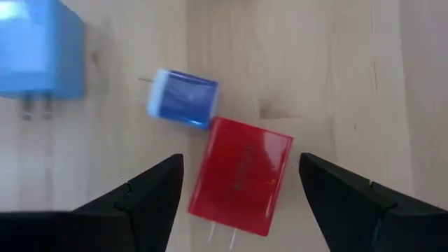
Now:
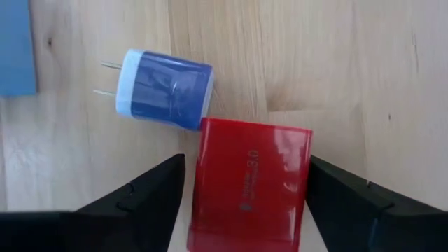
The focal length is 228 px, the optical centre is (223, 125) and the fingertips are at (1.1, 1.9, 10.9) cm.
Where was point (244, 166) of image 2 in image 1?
[240, 157]
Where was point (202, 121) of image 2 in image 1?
[212, 120]
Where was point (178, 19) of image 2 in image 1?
[194, 45]
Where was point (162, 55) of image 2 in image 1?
[183, 74]
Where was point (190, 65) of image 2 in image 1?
[202, 81]
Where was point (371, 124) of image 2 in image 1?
[340, 132]
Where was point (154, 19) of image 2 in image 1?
[176, 45]
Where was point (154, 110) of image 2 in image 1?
[175, 114]
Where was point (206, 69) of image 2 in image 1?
[213, 84]
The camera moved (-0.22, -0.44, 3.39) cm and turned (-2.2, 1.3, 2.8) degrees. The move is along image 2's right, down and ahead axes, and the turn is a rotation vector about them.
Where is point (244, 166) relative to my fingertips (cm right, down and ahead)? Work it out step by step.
Same point in image 1: (240, 157)
Lens distortion: small
Corrected for the turn = (240, 157) rotated by (2.2, -1.3, -2.8) degrees = (236, 147)
Disparity in y = 147 - 166 = -19 px
Pixels from centre = 147 - 125 = 22 px
Depth = (focal length * move down - pixels from centre * move ahead) / disparity = (228 * (-0.44) - 22 * 3.39) / (-19) = (-100.32 - 74.58) / (-19) = -174.9 / (-19) = 9.2 cm
Right of the camera = (x - centre x) * depth / focal length = (244 - 223) * 9.2 / 228 = 0.8 cm
Down from the camera = (y - centre y) * depth / focal length = (166 - 125) * 9.2 / 228 = 1.7 cm
Offset = (right, down, depth) - fingertips = (0.8, 1.7, 9.2) - (1.1, 1.9, 10.9) = (-0.3, -0.2, -1.7) cm
Is that point where the fingertips would close? yes
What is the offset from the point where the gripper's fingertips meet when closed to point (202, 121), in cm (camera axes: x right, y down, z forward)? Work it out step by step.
Same point in image 1: (212, 120)
Lens distortion: small
Corrected for the turn = (212, 120) rotated by (2.2, -1.3, -2.8) degrees = (206, 112)
Disparity in y = 112 - 121 = -9 px, too small to triangulate
Depth: about 8.9 cm
Right of the camera = (x - centre x) * depth / focal length = (202 - 223) * 8.9 / 228 = -0.8 cm
Down from the camera = (y - centre y) * depth / focal length = (121 - 125) * 8.9 / 228 = -0.2 cm
Offset = (right, down, depth) - fingertips = (-0.8, -0.2, 8.9) - (1.1, 1.9, 10.9) = (-1.9, -2.1, -2.0) cm
Is that point where the fingertips would close? no
